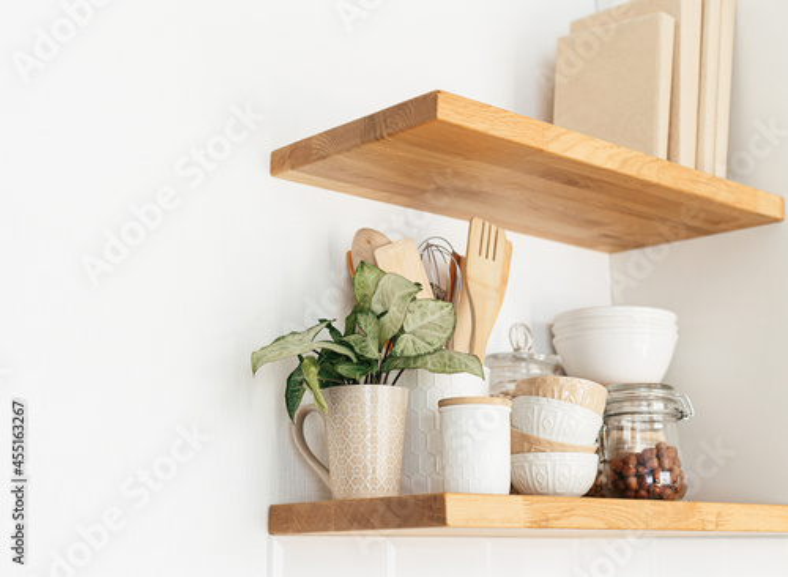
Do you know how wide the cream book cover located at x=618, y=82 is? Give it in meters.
roughly 0.16 m
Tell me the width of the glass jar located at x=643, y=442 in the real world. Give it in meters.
roughly 0.10 m
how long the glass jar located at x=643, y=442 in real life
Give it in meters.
I'd put the glass jar located at x=643, y=442 at 0.14 m.
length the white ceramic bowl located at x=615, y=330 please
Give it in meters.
Roughly 0.17 m.
